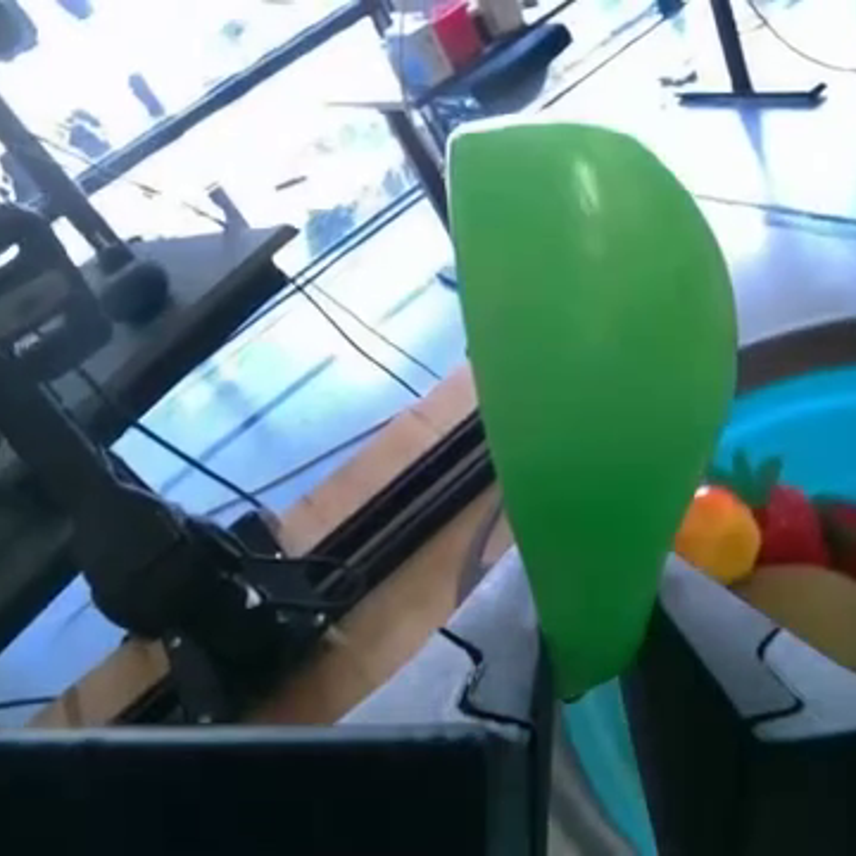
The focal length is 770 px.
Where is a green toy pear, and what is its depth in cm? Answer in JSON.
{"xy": [590, 265], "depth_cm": 6.0}
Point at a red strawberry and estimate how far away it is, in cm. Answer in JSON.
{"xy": [785, 519], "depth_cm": 24.8}
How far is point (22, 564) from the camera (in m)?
0.770
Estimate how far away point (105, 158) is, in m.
3.114
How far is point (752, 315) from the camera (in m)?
2.086
